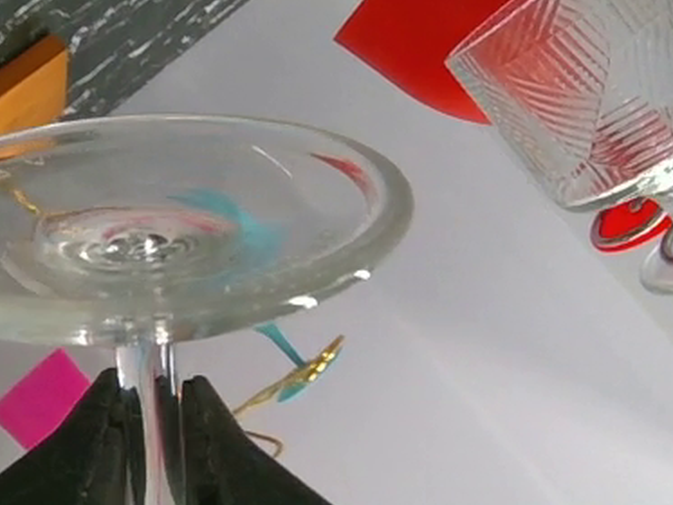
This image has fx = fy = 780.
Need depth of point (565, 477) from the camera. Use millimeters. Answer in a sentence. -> The distance from the camera to point (565, 477) is 962 mm.
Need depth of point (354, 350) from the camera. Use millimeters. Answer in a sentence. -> The distance from the camera to point (354, 350) is 929 mm.
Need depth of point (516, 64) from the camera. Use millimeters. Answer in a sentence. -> The distance from the camera to point (516, 64) is 272 mm.
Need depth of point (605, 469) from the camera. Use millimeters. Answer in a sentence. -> The distance from the camera to point (605, 469) is 973 mm.
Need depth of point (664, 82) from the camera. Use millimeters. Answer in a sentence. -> The distance from the camera to point (664, 82) is 272 mm.
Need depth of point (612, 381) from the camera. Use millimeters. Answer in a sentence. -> The distance from the camera to point (612, 381) is 995 mm.
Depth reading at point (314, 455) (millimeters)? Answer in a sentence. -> Relative to the camera, point (314, 455) sits at a depth of 896 mm.
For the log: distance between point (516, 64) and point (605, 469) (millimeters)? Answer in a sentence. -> Point (516, 64) and point (605, 469) sit about 806 mm from each other.
